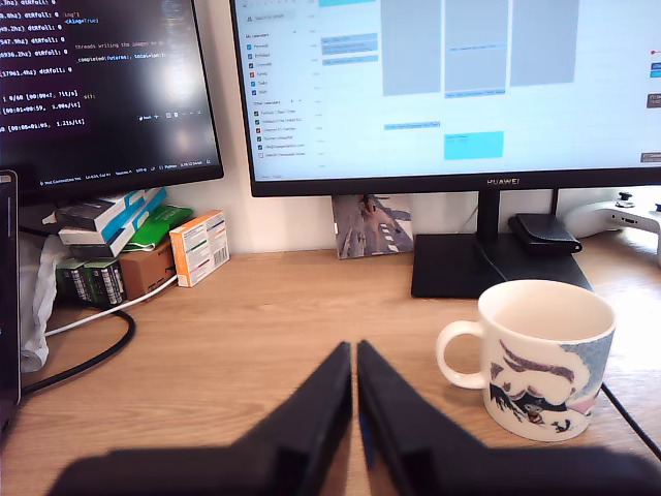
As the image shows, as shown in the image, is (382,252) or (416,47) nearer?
(416,47)

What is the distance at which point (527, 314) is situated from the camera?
11.79 inches

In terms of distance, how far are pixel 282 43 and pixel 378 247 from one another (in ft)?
0.817

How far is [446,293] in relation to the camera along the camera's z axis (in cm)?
43.5

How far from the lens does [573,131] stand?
15.29 inches

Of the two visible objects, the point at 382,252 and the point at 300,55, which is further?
the point at 382,252

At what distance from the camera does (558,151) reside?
0.397 m

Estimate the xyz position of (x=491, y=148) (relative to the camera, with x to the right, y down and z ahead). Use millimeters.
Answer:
(135, -85, 405)

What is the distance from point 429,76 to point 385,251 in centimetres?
21.9

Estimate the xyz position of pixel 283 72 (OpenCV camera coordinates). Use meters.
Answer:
(-0.044, -0.151, 0.409)

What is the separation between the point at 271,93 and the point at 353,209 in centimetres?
17.6

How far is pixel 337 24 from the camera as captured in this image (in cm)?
38.7

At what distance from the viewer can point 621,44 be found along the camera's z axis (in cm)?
35.8

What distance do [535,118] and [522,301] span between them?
0.173 m

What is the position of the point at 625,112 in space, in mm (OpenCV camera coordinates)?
(233, -107, 376)

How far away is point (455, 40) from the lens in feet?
1.233

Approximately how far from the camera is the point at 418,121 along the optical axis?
404mm

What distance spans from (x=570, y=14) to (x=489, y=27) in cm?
6.0

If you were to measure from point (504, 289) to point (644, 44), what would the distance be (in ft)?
0.748

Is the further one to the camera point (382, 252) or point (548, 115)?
point (382, 252)

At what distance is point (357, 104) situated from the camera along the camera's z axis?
40.7 cm
